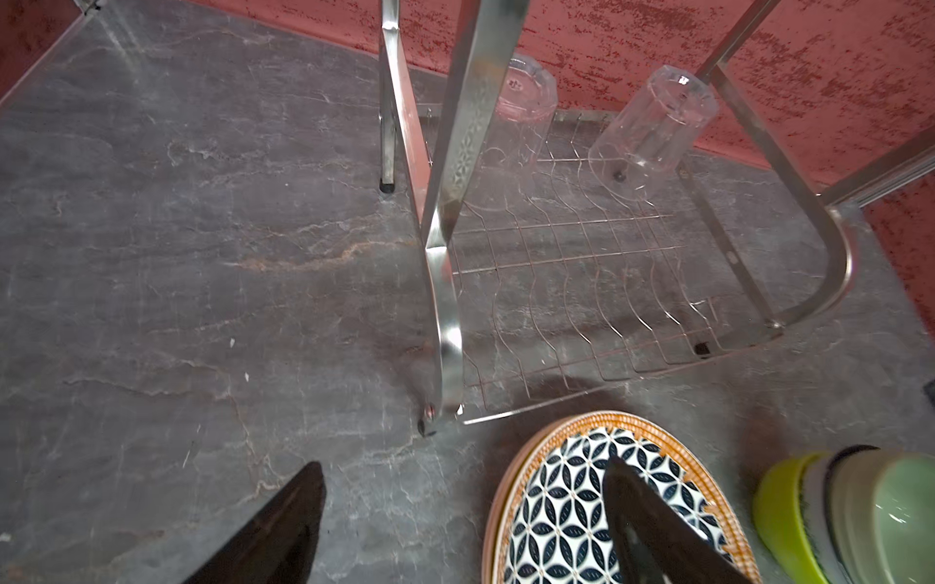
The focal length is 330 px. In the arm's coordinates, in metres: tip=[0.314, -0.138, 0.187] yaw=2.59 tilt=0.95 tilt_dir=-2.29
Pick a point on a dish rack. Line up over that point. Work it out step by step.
Dish rack: at (572, 307)
Going straight down, the gripper lands at: (404, 472)
Offset right in the image ≈ 0.164 m
Offset up in the image ≈ 0.143 m
Image right, in the arm's axes = (cos(yaw), sin(yaw)) = (cos(2.59), sin(2.59)) = (-0.852, 0.524)
Image up, in the arm's axes = (-sin(yaw), cos(yaw)) = (-0.524, -0.852)
Move = offset right × image right + offset up × image up = 0.164 × (-0.852, 0.524) + 0.143 × (-0.524, -0.852) = (-0.215, -0.036) m
Target = tip + move = (0.314, -0.138) + (-0.215, -0.036) = (0.099, -0.174) m
Length of the move = √((-0.215)² + (-0.036)²) = 0.218 m
Lined up before moving (within 0.02 m)? 0.218 ≥ 0.02, so no
